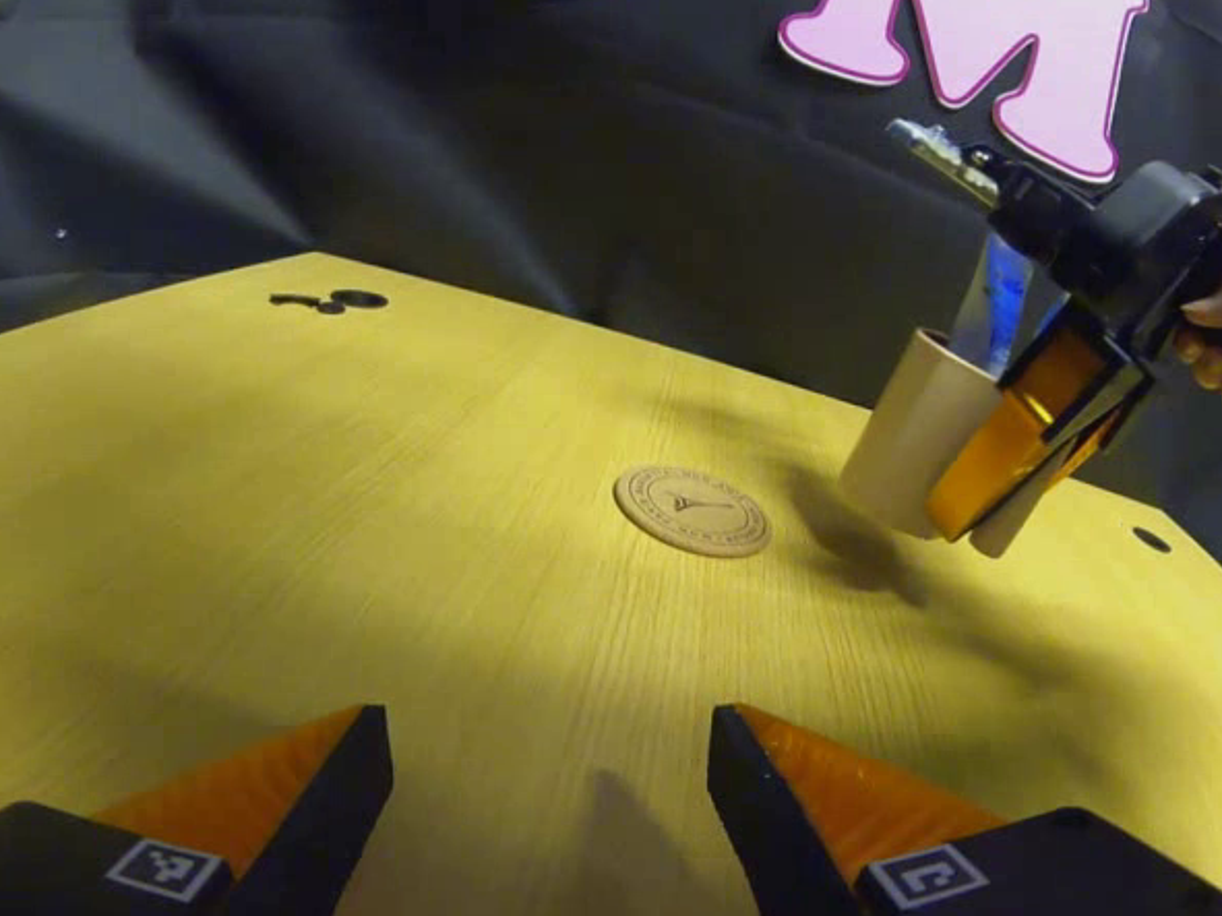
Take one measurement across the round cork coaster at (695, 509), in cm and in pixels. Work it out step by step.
Real span ≈ 9.2 cm
Edges: (614, 485), (771, 537)
Apparent span = √((771 - 614)² + (537 - 485)²) = 165 px
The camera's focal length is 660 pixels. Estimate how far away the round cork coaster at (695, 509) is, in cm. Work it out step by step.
Distance = focal length · real span / apparent span = 660 · 9.2 / 165 = 36.8 cm
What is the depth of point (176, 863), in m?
0.063
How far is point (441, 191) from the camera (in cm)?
60.7
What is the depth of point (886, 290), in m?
0.577
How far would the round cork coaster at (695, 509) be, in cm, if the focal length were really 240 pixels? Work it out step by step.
Distance = focal length · real span / apparent span = 240 · 9.2 / 165 = 13.4 cm
